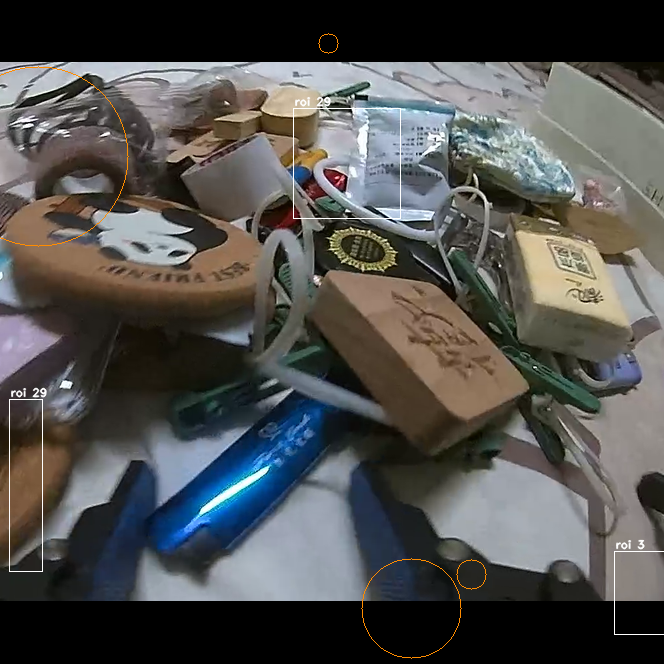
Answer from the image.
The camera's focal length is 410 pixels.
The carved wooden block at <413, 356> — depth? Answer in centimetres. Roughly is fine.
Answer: Its depth is about 11 centimeters.
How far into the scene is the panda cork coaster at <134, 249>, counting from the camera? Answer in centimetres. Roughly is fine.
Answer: Looks like 11 centimeters.
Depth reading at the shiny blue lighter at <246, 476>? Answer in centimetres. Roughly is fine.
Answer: 10 centimeters from the camera.
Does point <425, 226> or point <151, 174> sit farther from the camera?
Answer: The more distant is point <425, 226>.
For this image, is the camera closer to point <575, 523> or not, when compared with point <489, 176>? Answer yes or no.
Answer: yes
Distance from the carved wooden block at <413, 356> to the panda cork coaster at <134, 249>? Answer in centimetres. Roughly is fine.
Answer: 9 centimeters or so.
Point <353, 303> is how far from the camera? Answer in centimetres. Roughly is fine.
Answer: 12 centimeters.
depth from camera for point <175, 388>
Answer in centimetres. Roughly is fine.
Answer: Looks like 13 centimeters.
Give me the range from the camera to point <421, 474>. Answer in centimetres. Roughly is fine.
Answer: Close to 13 centimeters.
